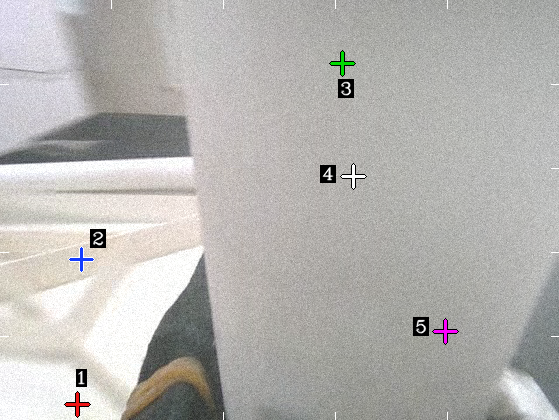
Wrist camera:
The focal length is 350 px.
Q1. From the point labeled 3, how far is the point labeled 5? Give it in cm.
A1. approx. 4.5 cm

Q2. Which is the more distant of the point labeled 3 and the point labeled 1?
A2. the point labeled 1

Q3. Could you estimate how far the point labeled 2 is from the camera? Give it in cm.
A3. approx. 23.7 cm

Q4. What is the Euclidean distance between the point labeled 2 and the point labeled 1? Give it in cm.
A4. approx. 10.3 cm

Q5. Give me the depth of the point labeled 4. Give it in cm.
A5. approx. 4.7 cm

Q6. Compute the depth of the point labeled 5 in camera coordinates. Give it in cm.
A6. approx. 5.7 cm

